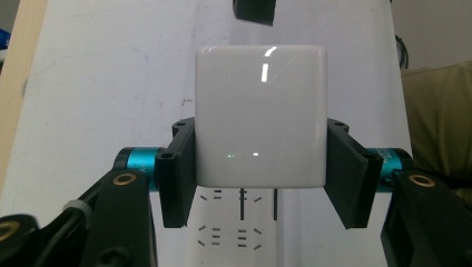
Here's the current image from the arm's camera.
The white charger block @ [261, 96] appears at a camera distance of 9 cm.
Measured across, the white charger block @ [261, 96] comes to 5 cm.
